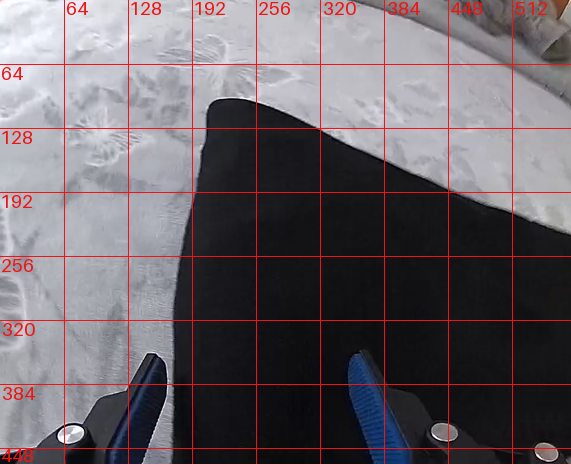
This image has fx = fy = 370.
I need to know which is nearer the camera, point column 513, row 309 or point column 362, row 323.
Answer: Point column 362, row 323.
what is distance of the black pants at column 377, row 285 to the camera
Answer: 18.5 centimeters.
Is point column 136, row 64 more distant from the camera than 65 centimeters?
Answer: Nope.
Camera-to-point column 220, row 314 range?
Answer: 15.6 centimeters.
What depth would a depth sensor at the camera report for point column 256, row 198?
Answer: 20.1 centimeters.
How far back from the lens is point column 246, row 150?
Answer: 23.0 centimeters.
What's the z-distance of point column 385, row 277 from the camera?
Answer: 18.9 centimeters.
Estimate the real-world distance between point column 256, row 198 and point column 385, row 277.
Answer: 8.1 centimeters.
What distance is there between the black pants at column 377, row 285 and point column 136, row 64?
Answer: 34.5 centimeters.
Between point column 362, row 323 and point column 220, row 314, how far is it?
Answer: 6.7 centimeters.
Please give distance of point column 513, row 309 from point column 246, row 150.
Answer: 20.4 centimeters.
